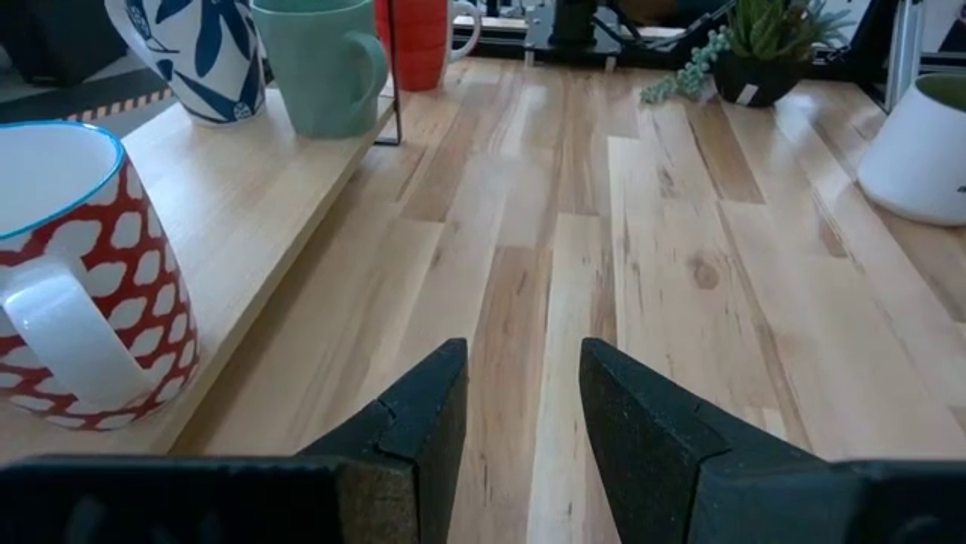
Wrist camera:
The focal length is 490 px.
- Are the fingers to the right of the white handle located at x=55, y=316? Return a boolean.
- true
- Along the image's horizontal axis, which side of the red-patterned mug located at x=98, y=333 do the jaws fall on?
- right
